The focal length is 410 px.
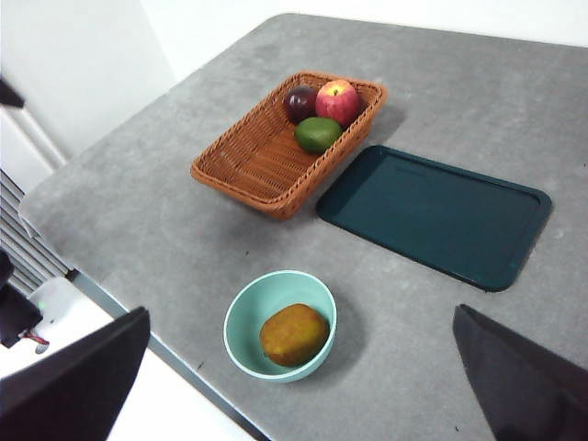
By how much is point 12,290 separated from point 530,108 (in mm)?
771

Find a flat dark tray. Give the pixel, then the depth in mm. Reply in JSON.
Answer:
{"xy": [435, 213], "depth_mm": 537}

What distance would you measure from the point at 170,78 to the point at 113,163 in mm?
928

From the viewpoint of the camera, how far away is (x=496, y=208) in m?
0.522

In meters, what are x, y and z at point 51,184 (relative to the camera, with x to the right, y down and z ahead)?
(-0.464, -0.066, 0.775)

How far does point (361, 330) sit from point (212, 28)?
110.1 cm

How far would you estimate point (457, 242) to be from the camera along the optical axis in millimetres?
501

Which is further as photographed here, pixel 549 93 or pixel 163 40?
pixel 163 40

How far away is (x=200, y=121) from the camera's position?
0.811m

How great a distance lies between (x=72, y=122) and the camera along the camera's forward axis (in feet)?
4.677

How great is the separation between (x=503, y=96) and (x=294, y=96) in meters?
0.332

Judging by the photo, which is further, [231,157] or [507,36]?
[507,36]

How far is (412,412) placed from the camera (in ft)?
1.291

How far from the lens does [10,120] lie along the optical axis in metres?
1.285

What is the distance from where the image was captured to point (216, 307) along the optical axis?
0.519 metres

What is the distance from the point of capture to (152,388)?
467 mm

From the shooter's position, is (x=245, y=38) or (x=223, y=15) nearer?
(x=245, y=38)

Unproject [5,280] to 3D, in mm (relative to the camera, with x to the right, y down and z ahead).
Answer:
(-355, 74, 499)
